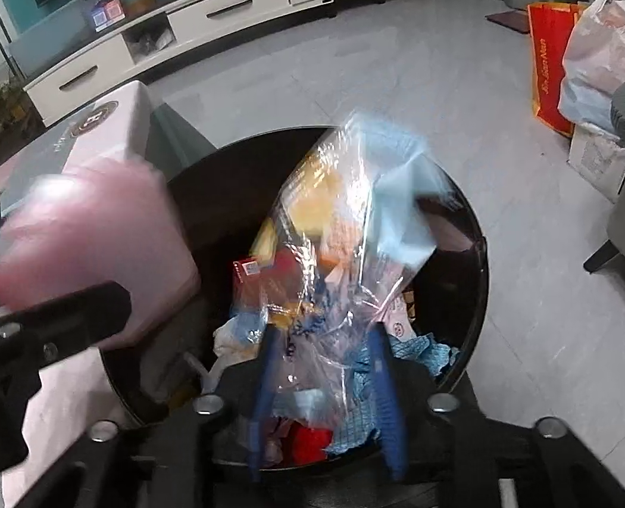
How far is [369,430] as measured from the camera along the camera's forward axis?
4.82 inches

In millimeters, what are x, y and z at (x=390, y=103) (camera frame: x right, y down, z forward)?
(232, -451, 1017)

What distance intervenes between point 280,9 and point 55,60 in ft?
3.887

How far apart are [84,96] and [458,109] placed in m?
1.704

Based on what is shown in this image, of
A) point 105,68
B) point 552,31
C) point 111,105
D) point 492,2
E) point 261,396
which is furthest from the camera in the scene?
point 492,2

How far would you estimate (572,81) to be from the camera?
22.60 inches

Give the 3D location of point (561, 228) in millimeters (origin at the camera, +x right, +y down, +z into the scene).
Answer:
(510, -48, 627)

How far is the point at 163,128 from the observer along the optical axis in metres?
0.499

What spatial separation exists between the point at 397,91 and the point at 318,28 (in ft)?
2.709

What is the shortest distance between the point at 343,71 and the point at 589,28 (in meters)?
0.908

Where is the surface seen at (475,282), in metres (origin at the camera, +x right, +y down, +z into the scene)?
(0.077, 0.014, 0.161)

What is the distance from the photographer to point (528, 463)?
0.199ft

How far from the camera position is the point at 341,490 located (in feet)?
0.822

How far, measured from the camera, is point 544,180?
711 mm

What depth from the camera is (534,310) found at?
0.549 metres

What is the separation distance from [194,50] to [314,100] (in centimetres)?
92.8

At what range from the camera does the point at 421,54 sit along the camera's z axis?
1.203m

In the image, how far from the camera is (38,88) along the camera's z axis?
51.71 inches

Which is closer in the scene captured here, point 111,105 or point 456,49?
point 111,105

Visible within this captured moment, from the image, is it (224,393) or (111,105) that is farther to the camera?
(111,105)

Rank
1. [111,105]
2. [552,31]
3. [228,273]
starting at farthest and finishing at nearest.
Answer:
[552,31], [111,105], [228,273]

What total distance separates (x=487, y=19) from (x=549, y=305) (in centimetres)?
156.8

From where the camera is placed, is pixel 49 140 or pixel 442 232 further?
pixel 49 140
